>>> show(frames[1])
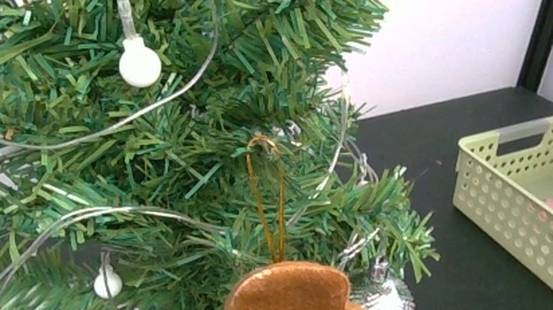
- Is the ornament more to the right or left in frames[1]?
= left
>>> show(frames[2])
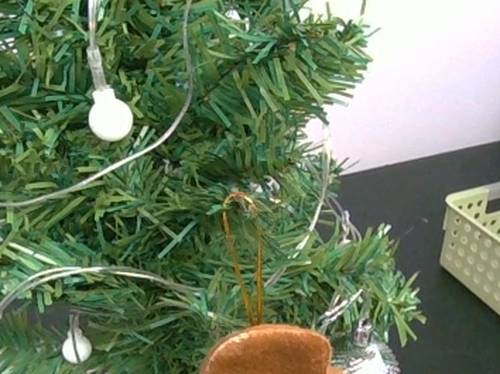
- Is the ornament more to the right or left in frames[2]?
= left
